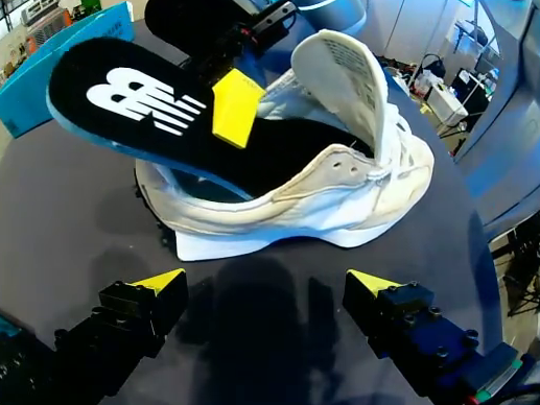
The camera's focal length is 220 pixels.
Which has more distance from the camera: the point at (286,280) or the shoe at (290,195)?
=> In terms of distance to the camera, between the shoe at (290,195) and the point at (286,280) the larger belongs to the point at (286,280).
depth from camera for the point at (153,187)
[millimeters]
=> The camera is separated from the point at (153,187) by 113 millimeters.
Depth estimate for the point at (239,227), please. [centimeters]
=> The point at (239,227) lies at roughly 13.2 centimeters from the camera.
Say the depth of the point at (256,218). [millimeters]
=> The point at (256,218) has a depth from the camera of 125 millimeters.
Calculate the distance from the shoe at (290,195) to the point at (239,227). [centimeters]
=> The point at (239,227) lies at a distance from the shoe at (290,195) of about 3.7 centimeters.
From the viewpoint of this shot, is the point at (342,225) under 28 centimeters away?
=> Yes.
